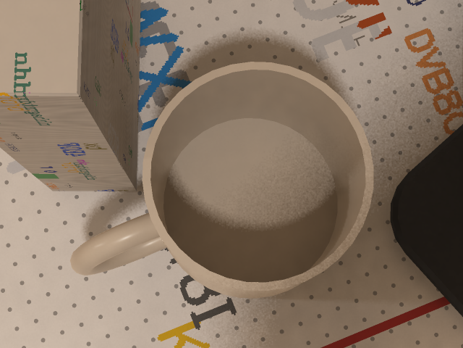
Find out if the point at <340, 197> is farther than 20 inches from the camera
No
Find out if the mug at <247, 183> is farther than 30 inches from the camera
No
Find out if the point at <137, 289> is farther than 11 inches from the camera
Yes
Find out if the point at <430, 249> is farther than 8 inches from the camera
Yes
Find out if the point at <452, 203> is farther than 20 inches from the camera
No
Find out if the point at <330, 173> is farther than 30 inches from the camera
No
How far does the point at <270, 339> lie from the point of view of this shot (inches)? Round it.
The point at <270, 339> appears at a camera distance of 16 inches.
